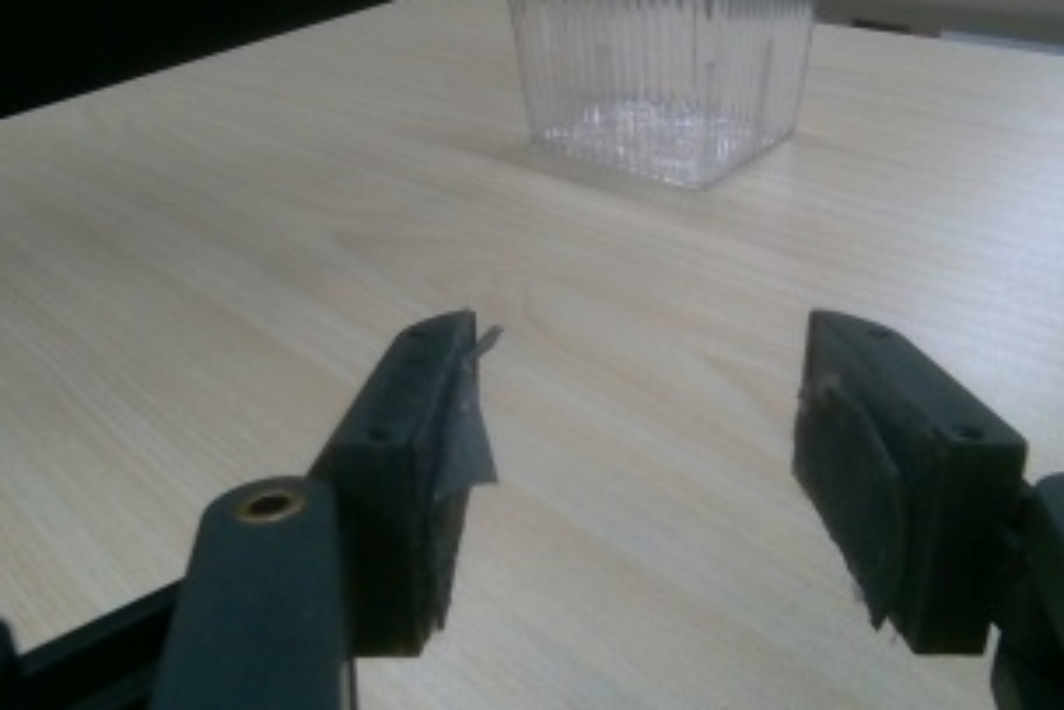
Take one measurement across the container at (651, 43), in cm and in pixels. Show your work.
True size ≈ 11.9 cm
Edges: (519, 43), (806, 43)
Size in the image = 806 - 519 = 287 px
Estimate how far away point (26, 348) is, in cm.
25.0
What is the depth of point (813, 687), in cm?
14.5
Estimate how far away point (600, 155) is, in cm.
33.2
